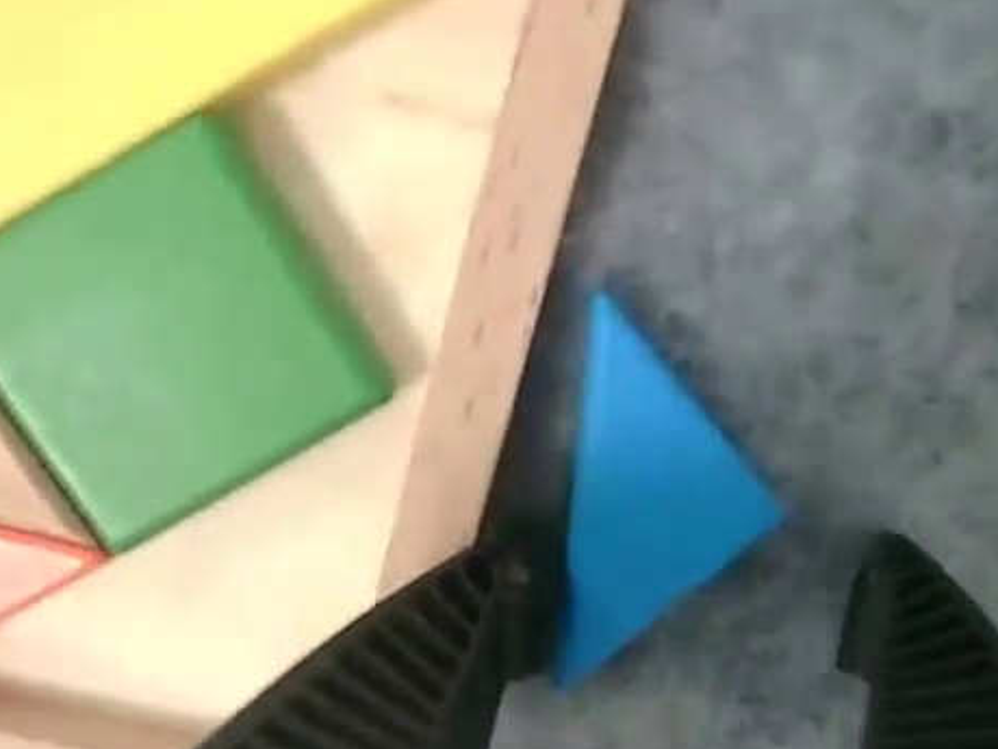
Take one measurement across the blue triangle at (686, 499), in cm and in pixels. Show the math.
Actual span: about 2.4 cm
Edge pixels: (574, 488), (782, 510)
Apparent span = sqrt((782 - 574)^2 + (510 - 488)^2) = 209 px
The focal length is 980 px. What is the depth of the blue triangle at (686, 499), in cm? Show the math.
Distance = focal length * actual span / apparent span = 980 * 2.4 / 209 = 11.3 cm
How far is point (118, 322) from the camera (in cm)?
10.3
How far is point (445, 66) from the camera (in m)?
0.106
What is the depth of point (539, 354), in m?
0.116
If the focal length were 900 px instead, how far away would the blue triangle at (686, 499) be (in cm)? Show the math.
Distance = focal length * actual span / apparent span = 900 * 2.4 / 209 = 10.3 cm
